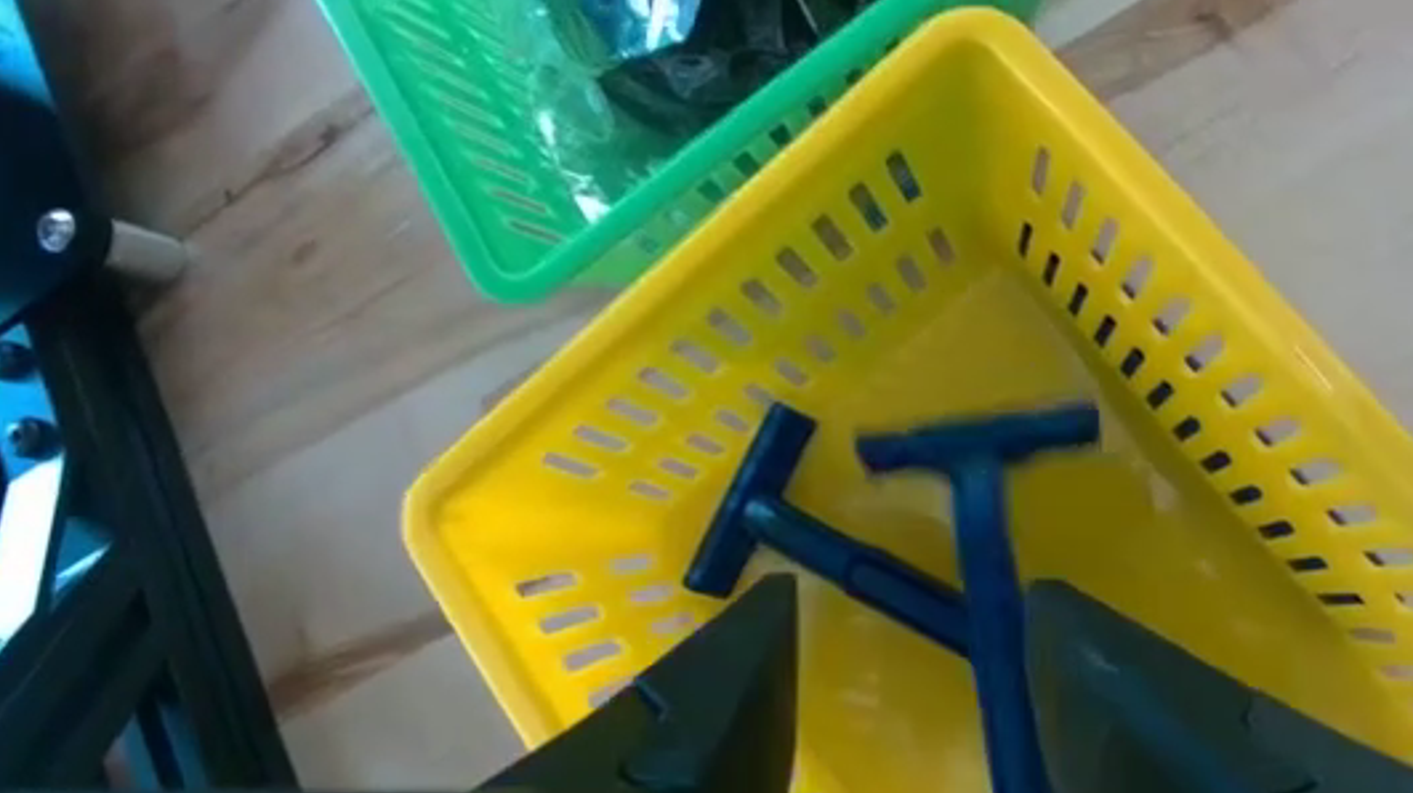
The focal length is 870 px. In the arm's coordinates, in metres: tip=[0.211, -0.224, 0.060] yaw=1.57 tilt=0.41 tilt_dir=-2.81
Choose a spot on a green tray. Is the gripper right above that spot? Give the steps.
Green tray: at (424, 33)
Where the gripper would land: (922, 584)
Error right in the image ≈ -0.092 m
Error up in the image ≈ 0.104 m
Image right, in the arm's axes = (cos(yaw), sin(yaw)) = (cos(1.57), sin(1.57)) = (0.001, 1.000)
Image up, in the arm's axes = (-sin(yaw), cos(yaw)) = (-1.000, 0.001)
Move = error right × image right + error up × image up = -0.092 × (0.001, 1.000) + 0.104 × (-1.000, 0.001) = (-0.104, -0.092) m
New position = tip + move = (0.211, -0.224) + (-0.104, -0.092) = (0.107, -0.316) m
Distance to move = √((-0.104)² + (-0.092)²) = 0.139 m
Lined up (within 0.02 m)? 0.139 ≥ 0.02, so no
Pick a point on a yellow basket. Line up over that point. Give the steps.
Yellow basket: at (961, 264)
Where the gripper would land: (922, 584)
Error right in the image ≈ 0.008 m
Error up in the image ≈ 0.061 m
Image right, in the arm's axes = (cos(yaw), sin(yaw)) = (cos(1.57), sin(1.57)) = (0.001, 1.000)
Image up, in the arm's axes = (-sin(yaw), cos(yaw)) = (-1.000, 0.001)
Move = error right × image right + error up × image up = 0.008 × (0.001, 1.000) + 0.061 × (-1.000, 0.001) = (-0.061, 0.008) m
New position = tip + move = (0.211, -0.224) + (-0.061, 0.008) = (0.150, -0.216) m
Distance to move = √((-0.061)² + 0.008²) = 0.062 m
Already lined up (within 0.02 m)? 0.062 ≥ 0.02, so no
